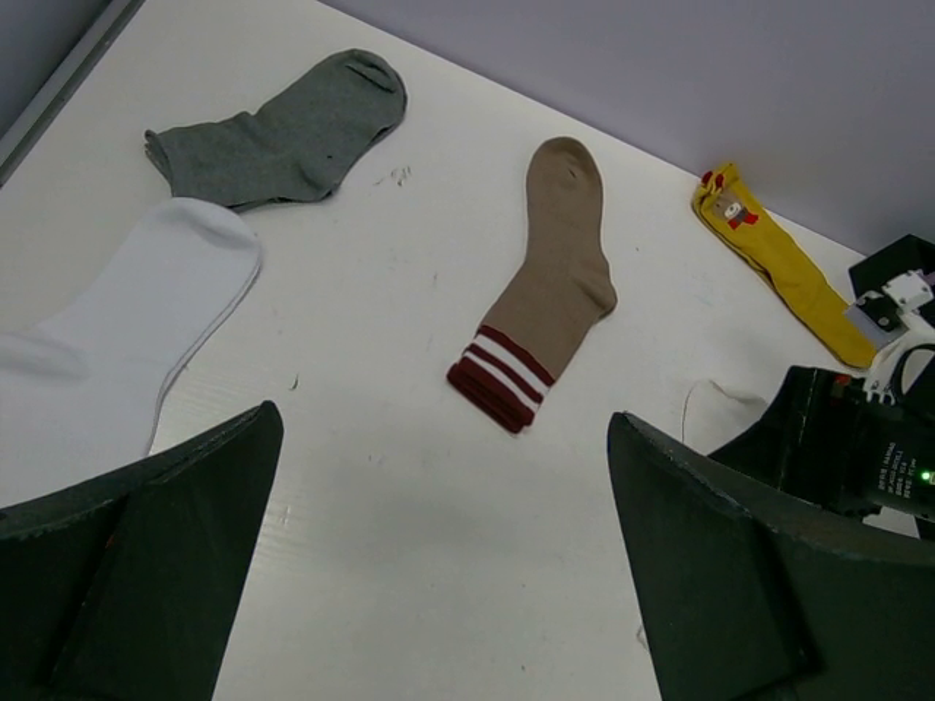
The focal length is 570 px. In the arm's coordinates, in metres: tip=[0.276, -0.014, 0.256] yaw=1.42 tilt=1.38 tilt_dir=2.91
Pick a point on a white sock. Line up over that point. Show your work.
White sock: at (85, 378)
Going straight down, the gripper lands at: (310, 553)
Gap right in the picture ≈ -0.148 m
Gap up in the picture ≈ 0.092 m
Picture right, in the arm's axes = (cos(yaw), sin(yaw)) = (cos(1.42), sin(1.42)) = (0.150, 0.989)
Picture up, in the arm's axes = (-sin(yaw), cos(yaw)) = (-0.989, 0.150)
Move = gap right * picture right + gap up * picture up = -0.148 * (0.150, 0.989) + 0.092 * (-0.989, 0.150) = (-0.113, -0.133) m
Goal = tip + move = (0.276, -0.014) + (-0.113, -0.133) = (0.163, -0.147) m
Length of the move = sqrt((-0.113)^2 + (-0.133)^2) = 0.175 m
Lined up to begin with (within 0.02 m)? 0.175 >= 0.02, so no
